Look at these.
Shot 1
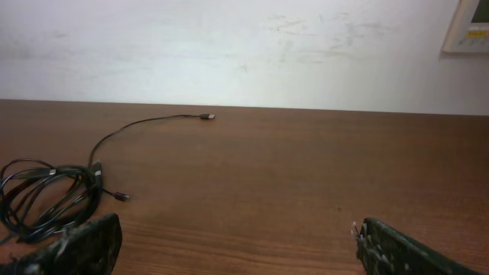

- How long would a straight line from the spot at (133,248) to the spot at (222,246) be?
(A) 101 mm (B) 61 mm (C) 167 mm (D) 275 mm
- (A)
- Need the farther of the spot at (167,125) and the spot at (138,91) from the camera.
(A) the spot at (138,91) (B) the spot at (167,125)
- (A)
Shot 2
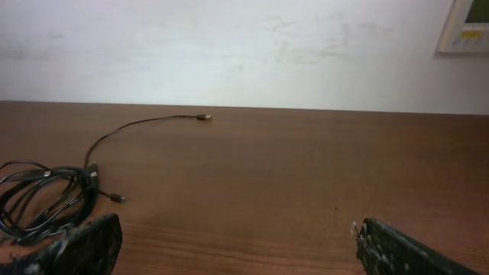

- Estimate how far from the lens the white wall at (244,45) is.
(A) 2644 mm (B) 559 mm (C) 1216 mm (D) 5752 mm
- (B)
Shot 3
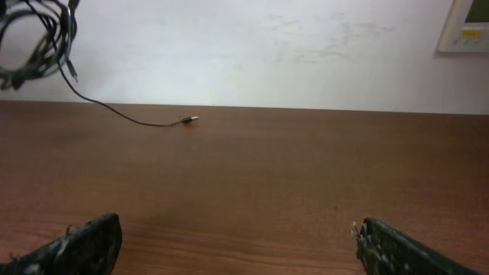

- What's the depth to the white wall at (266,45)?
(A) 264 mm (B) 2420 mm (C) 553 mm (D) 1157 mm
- (C)
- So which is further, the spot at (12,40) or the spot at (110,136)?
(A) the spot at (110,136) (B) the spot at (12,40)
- (B)
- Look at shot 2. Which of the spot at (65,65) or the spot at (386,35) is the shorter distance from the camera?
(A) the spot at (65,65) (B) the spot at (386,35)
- (B)
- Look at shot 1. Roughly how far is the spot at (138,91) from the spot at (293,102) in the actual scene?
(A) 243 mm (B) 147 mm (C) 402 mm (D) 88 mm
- (C)
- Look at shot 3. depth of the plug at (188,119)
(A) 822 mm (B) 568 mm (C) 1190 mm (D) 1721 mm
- (B)
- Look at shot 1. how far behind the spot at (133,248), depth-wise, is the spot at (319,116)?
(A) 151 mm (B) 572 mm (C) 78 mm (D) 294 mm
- (D)
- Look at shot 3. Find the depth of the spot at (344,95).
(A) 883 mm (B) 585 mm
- (B)
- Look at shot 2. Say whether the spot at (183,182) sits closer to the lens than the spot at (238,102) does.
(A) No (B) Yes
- (B)
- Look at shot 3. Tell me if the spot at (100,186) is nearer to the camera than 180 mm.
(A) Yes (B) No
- (B)
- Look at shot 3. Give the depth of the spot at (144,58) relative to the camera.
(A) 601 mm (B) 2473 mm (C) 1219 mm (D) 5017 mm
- (A)
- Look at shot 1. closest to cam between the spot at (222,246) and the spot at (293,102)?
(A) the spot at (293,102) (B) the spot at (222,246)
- (B)
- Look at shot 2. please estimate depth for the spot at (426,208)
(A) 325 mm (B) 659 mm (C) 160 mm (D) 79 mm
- (A)
